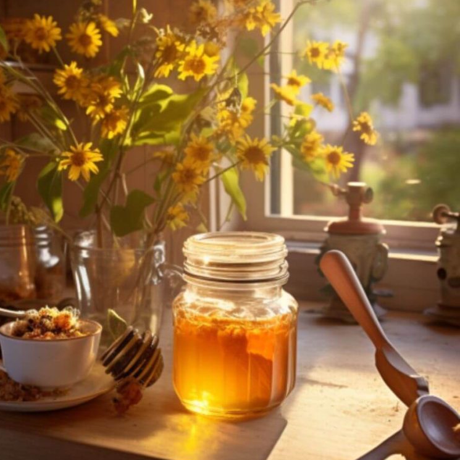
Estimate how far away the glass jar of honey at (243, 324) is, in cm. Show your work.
Endpoints: (235, 231), (235, 418)
Real span: about 20.4 cm
Apparent span = 418 - 231 = 187 px
Focal length: about 930 px
Distance from the camera = focal length * real span / apparent span = 930 * 20.4 / 187 = 101.5 cm
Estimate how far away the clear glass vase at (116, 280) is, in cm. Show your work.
Endpoints: (108, 239), (108, 345)
Real span: about 14.4 cm
Apparent span = 345 - 239 = 106 px
Distance from the camera = focal length * real span / apparent span = 930 * 14.4 / 106 = 126.3 cm
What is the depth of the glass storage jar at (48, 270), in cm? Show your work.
Endpoints: (49, 226), (51, 305)
Real span: about 12.7 cm
Apparent span = sqrt((51 - 49)^2 + (305 - 226)^2) = 79 px
Distance from the camera = focal length * real span / apparent span = 930 * 12.7 / 79 = 149.5 cm
